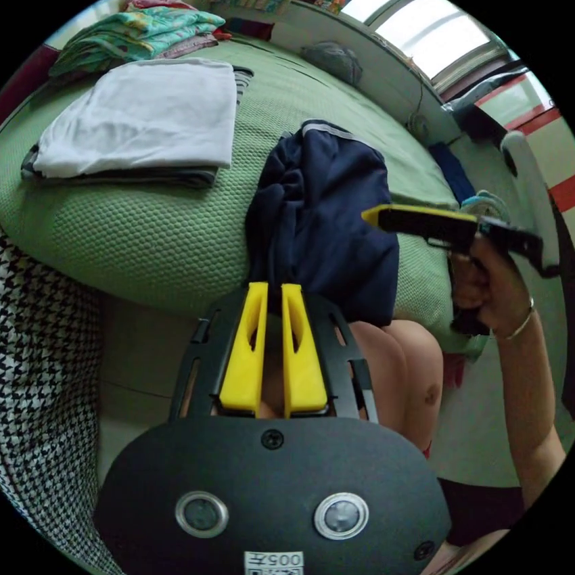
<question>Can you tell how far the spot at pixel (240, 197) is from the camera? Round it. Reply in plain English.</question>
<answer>It's about 21 cm away.</answer>
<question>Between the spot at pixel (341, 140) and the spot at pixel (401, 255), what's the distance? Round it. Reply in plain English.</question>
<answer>About 23 cm, straight-line.</answer>
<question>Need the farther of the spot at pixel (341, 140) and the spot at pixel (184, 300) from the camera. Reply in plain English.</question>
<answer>The farther one is the spot at pixel (341, 140).</answer>
